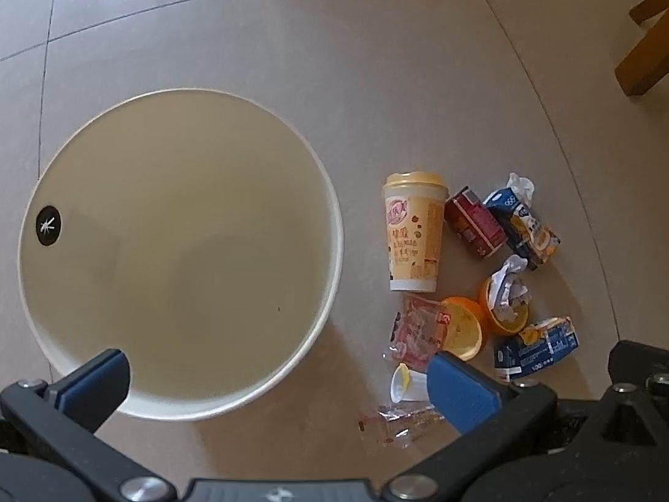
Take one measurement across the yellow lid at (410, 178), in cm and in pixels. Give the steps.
True size ≈ 6.7 cm
Endpoints: (387, 178), (442, 179)
Size in the image = √((442 - 387)² + (179 - 178)²) = 55 px
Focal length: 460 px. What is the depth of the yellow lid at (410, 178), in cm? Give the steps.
Distance from the camera = focal length · true size / size in the image = 460 · 6.7 / 55 = 56.0 cm
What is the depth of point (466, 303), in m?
0.501
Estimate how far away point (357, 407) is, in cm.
50.1
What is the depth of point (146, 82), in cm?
61.6
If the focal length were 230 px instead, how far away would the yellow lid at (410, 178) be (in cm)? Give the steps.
Distance from the camera = focal length · true size / size in the image = 230 · 6.7 / 55 = 28.0 cm
